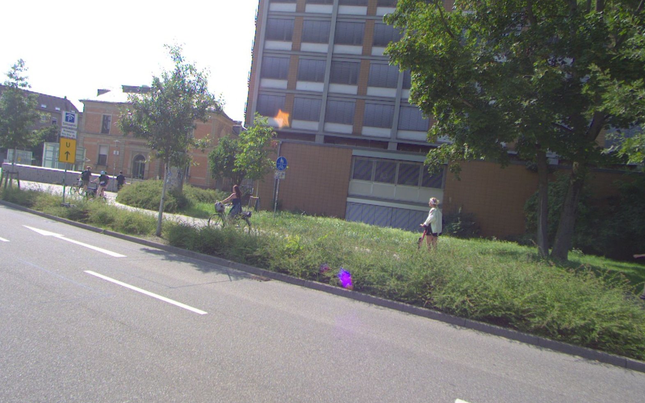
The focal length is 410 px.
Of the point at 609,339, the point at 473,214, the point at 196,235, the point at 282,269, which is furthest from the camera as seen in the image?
the point at 473,214

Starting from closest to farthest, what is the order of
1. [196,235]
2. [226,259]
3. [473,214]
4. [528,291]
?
1. [528,291]
2. [226,259]
3. [196,235]
4. [473,214]

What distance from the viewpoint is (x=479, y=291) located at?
6.84 metres

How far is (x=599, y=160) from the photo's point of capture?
12480mm

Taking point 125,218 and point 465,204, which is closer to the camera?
point 125,218

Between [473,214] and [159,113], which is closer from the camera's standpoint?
[159,113]

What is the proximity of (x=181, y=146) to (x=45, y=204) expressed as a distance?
674 centimetres

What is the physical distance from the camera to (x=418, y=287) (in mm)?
7213

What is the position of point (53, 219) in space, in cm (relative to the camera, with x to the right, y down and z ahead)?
(-909, 58, 1314)

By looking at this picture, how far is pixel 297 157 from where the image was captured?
87.4ft

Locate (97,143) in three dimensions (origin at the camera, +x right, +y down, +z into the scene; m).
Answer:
(-31.25, -7.71, 54.39)

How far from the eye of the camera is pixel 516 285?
6.84 metres

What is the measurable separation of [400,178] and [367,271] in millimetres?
21519

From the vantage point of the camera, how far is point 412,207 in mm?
25400

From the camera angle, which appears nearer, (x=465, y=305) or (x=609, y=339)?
(x=609, y=339)

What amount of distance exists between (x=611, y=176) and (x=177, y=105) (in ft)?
77.9

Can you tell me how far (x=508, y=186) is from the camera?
24433 mm

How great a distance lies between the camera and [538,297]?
6546mm

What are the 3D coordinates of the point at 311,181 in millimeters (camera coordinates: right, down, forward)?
(-719, -1242, 26441)

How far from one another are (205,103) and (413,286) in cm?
719

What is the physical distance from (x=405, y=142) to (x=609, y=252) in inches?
772

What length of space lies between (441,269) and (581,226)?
56.7 ft

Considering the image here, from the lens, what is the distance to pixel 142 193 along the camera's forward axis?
21.2 metres
